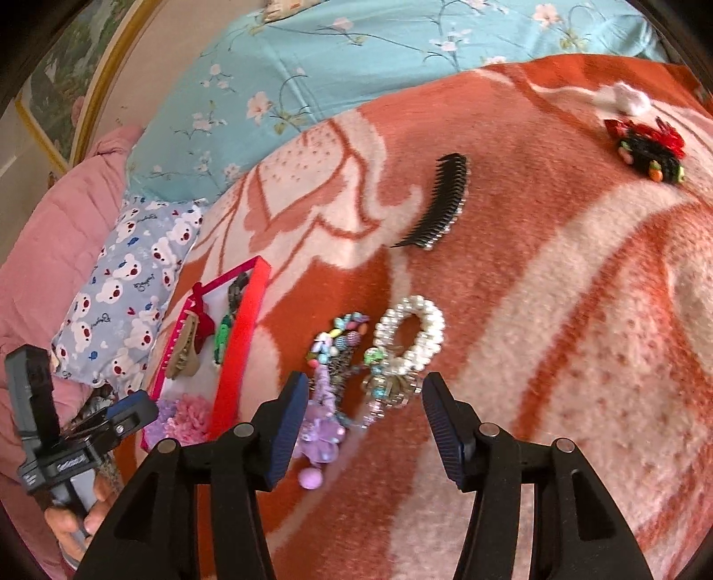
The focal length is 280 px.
When point [545, 334] and point [482, 521] are compared by camera distance, the farther is point [545, 334].
Point [237, 131] sits 0.442 meters from the camera.
Of point [278, 95] and point [395, 194], the one in front from the camera's view is point [395, 194].
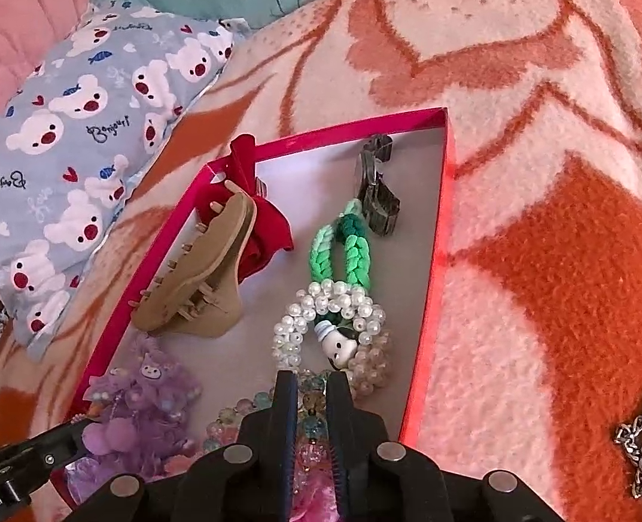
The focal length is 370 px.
When point [249, 279] and point [569, 382] are compared by camera distance, the farther is point [249, 279].
Point [587, 291] sits 0.133 meters from the camera.
Of point [516, 322] and point [224, 177], the one in front from the camera's view is point [516, 322].
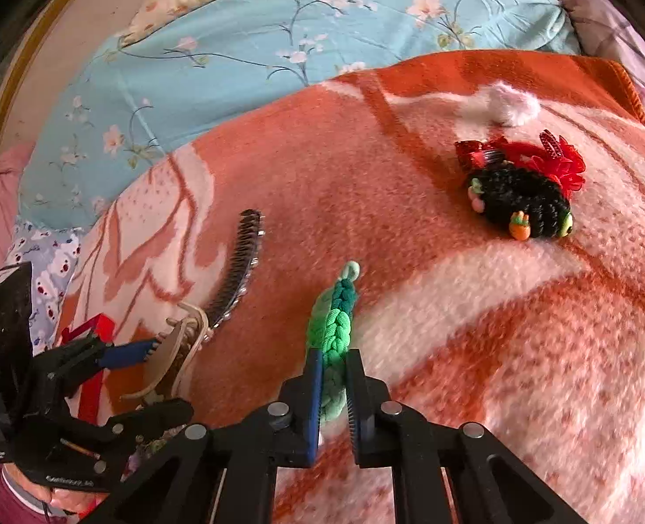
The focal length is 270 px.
When point [530, 131] and point [266, 136] are compared by camera distance, the farther is point [266, 136].
Point [238, 176] sits 0.332 meters from the camera.
Of point [175, 314] and point [304, 224], the one in front from the camera's view is point [304, 224].
